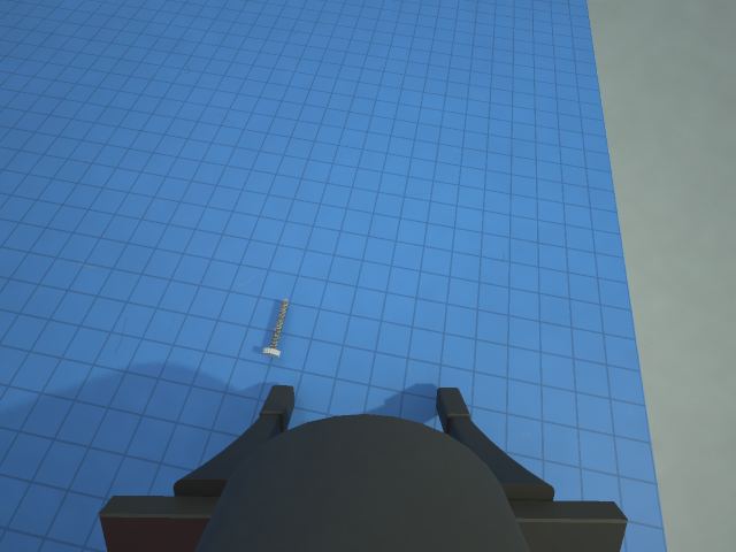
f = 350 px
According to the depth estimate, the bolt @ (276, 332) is 152 millimetres from the camera.
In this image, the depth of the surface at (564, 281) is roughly 173 millimetres.
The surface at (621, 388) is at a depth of 151 millimetres.
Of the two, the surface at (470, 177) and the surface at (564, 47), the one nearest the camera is the surface at (470, 177).
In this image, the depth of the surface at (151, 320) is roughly 158 millimetres.
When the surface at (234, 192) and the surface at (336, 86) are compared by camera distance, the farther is the surface at (336, 86).
